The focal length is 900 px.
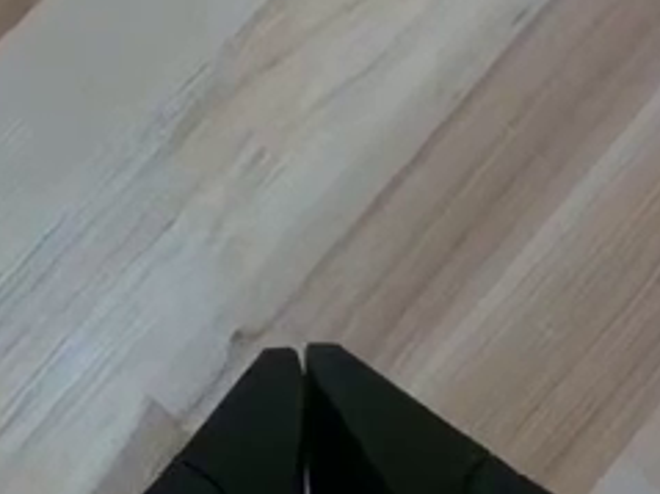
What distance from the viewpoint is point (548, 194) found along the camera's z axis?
0.22 meters

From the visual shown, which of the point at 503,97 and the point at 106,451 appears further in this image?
the point at 503,97

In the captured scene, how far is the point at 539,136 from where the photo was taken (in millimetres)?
225

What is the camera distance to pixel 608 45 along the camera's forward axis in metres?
0.23

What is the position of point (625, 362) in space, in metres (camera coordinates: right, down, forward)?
(0.066, 0.026, 0.212)

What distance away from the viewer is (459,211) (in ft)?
0.72

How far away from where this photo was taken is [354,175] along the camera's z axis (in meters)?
0.22

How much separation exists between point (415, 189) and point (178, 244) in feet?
0.19

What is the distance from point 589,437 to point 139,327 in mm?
104

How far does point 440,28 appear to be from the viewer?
0.23 metres

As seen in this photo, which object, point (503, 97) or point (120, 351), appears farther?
point (503, 97)

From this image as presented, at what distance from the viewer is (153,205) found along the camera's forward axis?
21.3 cm

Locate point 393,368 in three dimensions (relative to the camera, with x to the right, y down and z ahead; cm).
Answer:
(1.4, 2.8, 20.8)

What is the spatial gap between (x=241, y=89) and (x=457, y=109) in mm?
53

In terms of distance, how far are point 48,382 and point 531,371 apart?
11.0cm

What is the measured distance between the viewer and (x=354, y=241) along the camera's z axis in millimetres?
215

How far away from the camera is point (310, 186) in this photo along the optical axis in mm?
217

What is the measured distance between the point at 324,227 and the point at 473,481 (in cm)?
14.5

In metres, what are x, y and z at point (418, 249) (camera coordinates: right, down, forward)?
(0.020, 0.001, 0.215)

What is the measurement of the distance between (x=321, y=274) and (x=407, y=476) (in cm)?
14.0
